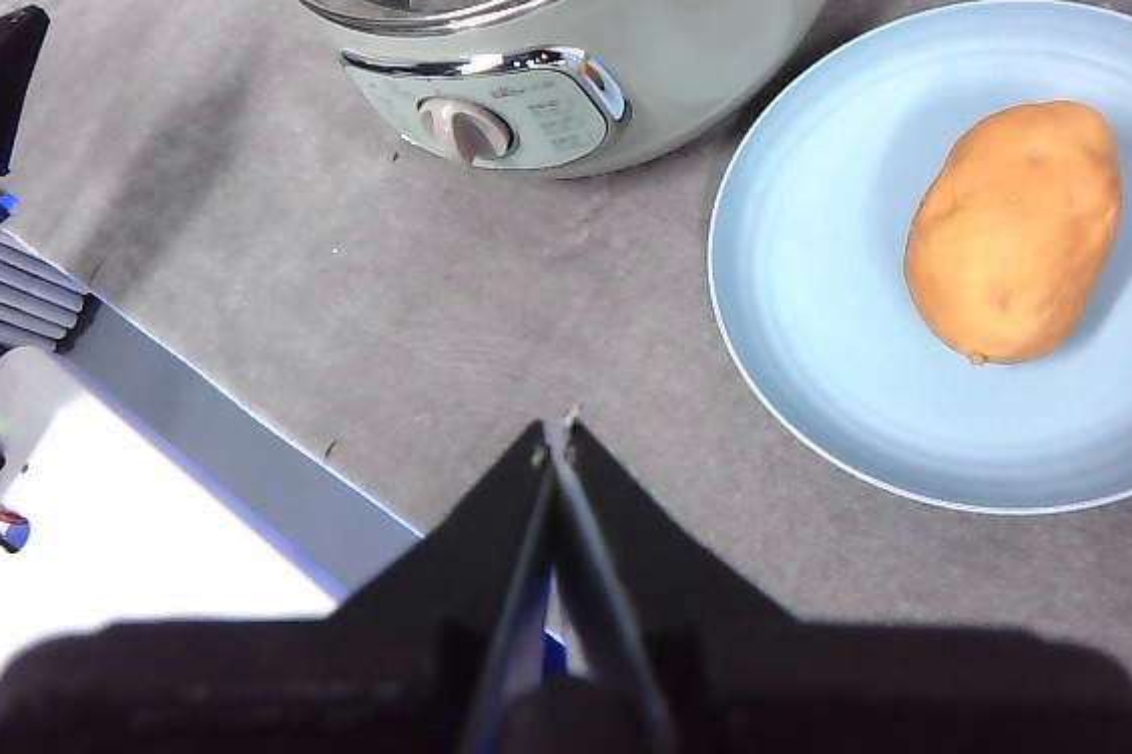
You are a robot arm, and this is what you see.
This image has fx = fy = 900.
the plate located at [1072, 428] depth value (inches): 12.4
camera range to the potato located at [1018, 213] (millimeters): 294
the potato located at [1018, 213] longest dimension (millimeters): 92
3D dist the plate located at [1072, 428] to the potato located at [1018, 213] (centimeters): 8.2
